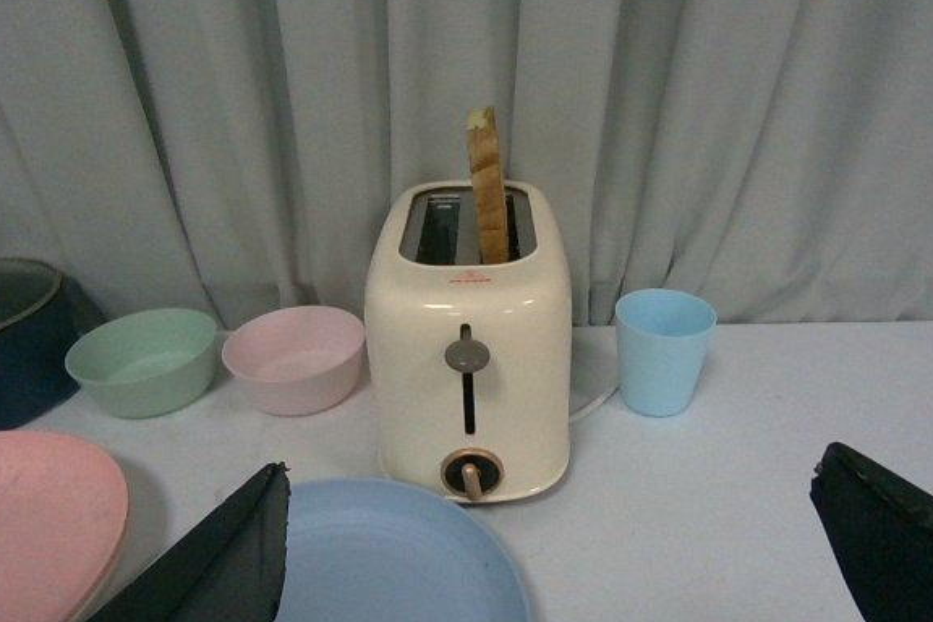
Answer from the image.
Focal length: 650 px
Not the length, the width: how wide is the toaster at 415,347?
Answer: approx. 122 millimeters
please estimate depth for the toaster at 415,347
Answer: approx. 372 millimeters
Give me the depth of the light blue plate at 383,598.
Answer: approx. 375 millimeters
